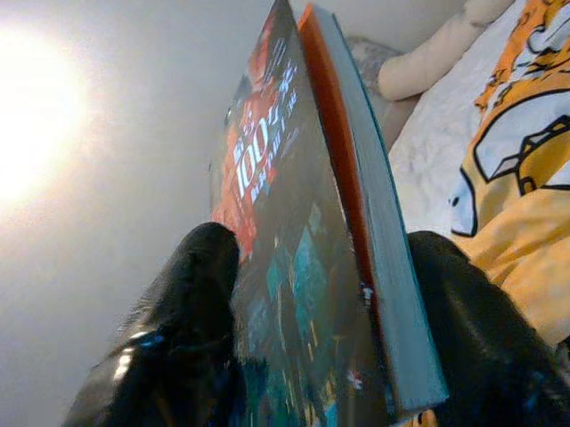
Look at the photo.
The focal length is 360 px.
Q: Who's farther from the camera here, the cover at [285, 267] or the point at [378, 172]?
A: The cover at [285, 267]
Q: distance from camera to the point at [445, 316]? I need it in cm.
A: 7.2 centimeters
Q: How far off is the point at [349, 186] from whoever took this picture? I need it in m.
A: 0.093 meters
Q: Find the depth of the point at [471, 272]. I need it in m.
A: 0.076 meters
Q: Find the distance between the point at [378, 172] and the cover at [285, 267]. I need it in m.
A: 0.048 meters
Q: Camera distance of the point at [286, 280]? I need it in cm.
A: 12.1 centimeters
